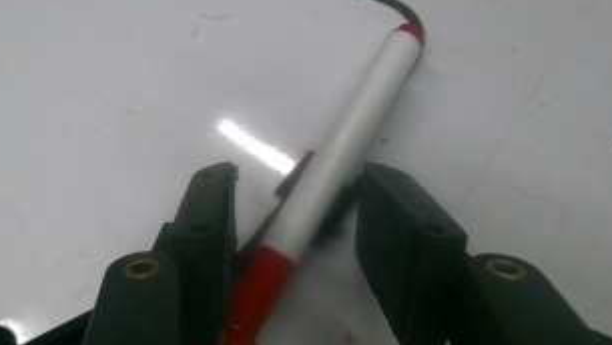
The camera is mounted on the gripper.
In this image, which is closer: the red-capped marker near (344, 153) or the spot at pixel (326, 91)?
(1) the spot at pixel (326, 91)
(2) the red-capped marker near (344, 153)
2
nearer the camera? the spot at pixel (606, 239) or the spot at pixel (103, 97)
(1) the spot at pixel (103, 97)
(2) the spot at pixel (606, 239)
2
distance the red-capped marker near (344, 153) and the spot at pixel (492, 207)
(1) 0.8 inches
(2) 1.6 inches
2
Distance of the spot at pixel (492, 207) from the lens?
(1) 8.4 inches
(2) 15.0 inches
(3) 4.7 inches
3
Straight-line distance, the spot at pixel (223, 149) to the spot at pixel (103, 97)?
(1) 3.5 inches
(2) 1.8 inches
2
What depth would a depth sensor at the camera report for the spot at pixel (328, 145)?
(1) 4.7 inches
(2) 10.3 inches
1
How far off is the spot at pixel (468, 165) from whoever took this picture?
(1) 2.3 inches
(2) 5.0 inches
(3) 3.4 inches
2
